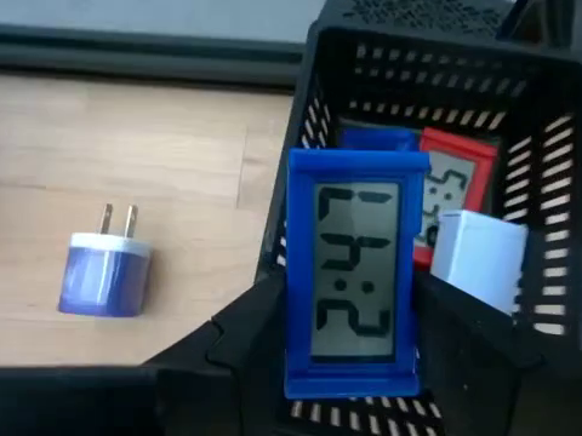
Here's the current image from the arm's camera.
depth at the black basket at column 551, row 144 (centimetres) ... 16.4
the blue digital clock at column 353, row 285 camera range (centimetres) ... 10.5
nearer of the purple plug at column 103, row 273 and the point at column 481, row 359 ... point at column 481, row 359
viewer distance to the point at column 471, row 251 (centimetres) ... 16.1
distance camera to the white block at column 478, row 257 (centimetres) ... 16.2
camera-to-point at column 43, row 188 distance (centimetres) ... 22.2
range delta the point at column 330, row 138 minus the point at column 524, row 225 (centimetres) ... 3.5
